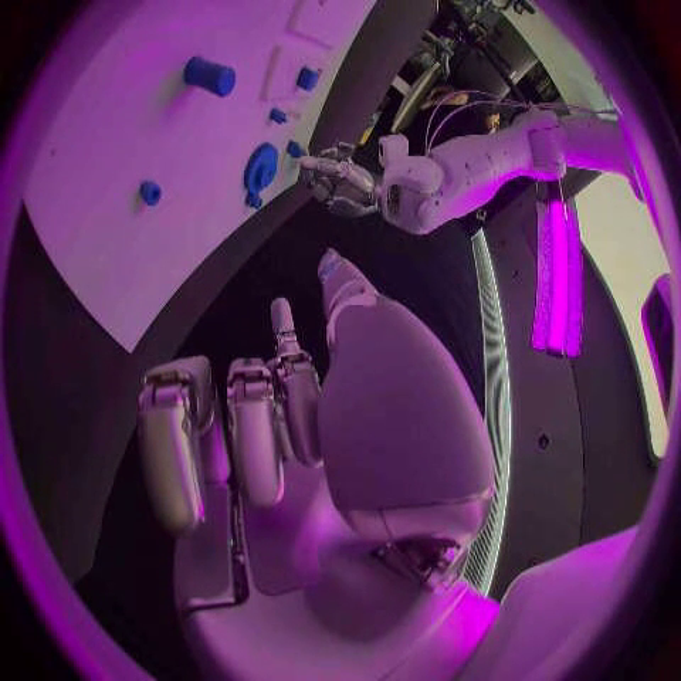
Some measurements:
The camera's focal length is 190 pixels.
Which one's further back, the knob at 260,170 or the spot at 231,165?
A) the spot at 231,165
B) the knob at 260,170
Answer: B
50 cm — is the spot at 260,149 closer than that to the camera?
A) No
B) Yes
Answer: B
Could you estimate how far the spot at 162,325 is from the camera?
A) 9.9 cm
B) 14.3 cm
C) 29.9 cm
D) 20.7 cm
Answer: D
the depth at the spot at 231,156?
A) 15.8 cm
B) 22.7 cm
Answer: A
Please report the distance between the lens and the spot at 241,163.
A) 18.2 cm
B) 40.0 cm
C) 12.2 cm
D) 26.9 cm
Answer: A
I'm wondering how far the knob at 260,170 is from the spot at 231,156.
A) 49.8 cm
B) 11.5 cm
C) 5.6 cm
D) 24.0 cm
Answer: C
